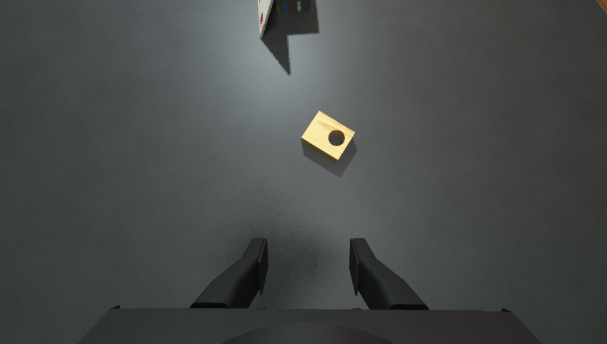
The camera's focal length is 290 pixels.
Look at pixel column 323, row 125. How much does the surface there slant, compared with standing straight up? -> 90 deg
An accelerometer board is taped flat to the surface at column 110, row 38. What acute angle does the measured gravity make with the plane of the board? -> 90 deg
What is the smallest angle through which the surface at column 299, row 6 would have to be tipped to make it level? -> 90 deg
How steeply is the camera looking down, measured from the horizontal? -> 79 deg
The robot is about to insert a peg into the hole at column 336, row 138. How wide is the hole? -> 2.6 cm
